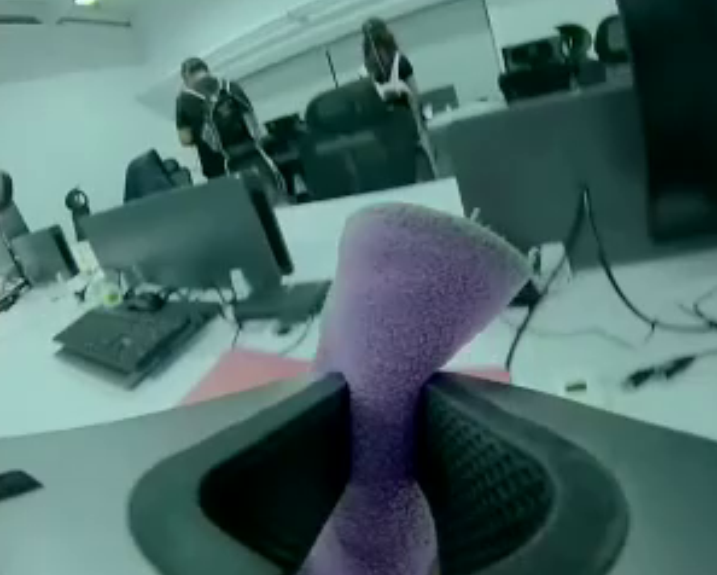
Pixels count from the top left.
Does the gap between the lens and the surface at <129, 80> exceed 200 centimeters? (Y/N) Y.
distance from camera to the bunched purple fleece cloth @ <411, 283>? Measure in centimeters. 10.0 centimeters.
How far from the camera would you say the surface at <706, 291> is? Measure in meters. 0.341 meters.
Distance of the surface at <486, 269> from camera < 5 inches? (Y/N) Y.
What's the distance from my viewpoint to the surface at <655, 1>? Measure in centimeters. 19.4 centimeters.
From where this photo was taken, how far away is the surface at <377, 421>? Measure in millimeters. 106 millimeters.
